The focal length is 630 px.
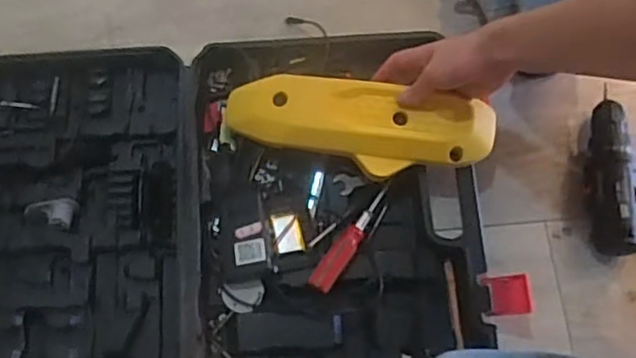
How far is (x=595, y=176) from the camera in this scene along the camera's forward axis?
0.772 metres

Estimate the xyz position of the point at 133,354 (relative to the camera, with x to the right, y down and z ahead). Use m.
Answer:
(-0.208, 0.198, 0.690)

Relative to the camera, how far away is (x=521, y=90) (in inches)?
31.85

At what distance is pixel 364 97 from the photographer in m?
0.719

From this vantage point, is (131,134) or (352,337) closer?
(352,337)

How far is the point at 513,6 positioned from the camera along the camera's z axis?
0.723 m

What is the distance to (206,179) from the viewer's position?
0.746m

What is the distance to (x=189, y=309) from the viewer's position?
690 millimetres

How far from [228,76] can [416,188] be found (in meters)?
0.274

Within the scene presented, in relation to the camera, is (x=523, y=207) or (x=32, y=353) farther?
(x=523, y=207)

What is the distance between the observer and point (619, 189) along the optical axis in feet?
2.437

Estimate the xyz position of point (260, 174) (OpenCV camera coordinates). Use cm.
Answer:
(-7.0, -0.5, 76.5)

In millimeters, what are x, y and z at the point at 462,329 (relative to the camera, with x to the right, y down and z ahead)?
(154, 162, 701)

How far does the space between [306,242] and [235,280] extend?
0.093 meters

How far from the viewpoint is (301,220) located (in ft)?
2.437

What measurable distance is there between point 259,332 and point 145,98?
32.5 centimetres

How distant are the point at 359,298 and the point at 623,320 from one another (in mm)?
295

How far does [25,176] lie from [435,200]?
50.2 centimetres

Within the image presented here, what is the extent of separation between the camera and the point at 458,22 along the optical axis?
0.859m

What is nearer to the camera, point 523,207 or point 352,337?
point 352,337

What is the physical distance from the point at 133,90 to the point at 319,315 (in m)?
0.367
